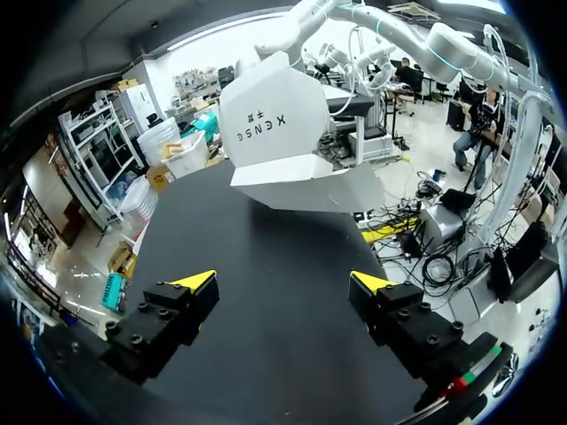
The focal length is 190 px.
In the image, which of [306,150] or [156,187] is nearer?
[306,150]

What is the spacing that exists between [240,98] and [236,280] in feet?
1.189

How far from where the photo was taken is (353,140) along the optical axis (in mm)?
1677

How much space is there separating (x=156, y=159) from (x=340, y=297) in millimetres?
2051

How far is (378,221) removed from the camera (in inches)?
50.15

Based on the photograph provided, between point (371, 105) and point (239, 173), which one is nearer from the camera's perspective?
point (239, 173)

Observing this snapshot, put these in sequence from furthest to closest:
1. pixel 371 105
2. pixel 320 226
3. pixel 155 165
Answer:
1. pixel 155 165
2. pixel 371 105
3. pixel 320 226

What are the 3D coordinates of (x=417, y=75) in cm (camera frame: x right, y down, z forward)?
(332.2, -331.9, 288.6)

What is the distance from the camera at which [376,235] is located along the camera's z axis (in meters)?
1.179

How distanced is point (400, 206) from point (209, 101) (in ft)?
14.696

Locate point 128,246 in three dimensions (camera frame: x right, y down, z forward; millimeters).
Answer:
(-1594, 393, 1373)

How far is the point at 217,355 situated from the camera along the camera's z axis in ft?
0.836

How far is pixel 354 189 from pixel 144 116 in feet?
14.740

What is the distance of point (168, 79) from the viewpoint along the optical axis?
3361mm

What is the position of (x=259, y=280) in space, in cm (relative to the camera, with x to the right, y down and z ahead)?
(-5.4, 15.0, 36.4)

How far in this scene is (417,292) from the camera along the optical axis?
0.064 metres

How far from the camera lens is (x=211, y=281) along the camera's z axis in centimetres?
10.0

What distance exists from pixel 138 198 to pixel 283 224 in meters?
1.767

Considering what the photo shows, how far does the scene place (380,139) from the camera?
1.634 metres

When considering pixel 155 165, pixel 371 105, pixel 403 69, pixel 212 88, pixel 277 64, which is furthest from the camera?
pixel 212 88

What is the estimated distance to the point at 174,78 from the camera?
3.399 m

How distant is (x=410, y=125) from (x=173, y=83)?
18.287 ft

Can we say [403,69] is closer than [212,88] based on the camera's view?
Yes
